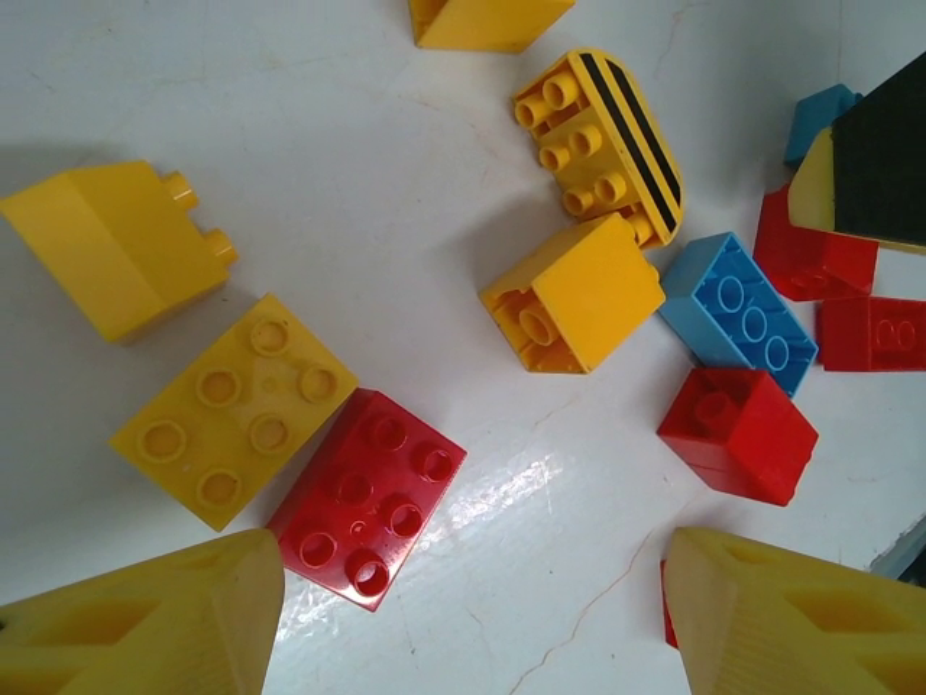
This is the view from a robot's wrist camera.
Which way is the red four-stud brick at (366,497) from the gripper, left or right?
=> left
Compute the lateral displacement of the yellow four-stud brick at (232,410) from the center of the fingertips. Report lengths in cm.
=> 5.5 centimeters left
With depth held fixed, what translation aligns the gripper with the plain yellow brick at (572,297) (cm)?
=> 2.8 centimeters right, 1.6 centimeters up
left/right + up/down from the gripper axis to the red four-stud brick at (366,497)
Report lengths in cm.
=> 2.6 centimeters left, 2.4 centimeters down
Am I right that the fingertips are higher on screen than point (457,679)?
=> yes
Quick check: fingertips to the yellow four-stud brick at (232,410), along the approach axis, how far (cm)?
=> approx. 4.2 centimeters
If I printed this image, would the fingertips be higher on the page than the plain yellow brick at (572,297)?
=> no
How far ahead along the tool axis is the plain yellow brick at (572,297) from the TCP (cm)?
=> approx. 8.0 centimeters
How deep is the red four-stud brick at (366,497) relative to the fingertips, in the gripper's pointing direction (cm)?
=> approx. 4.3 centimeters
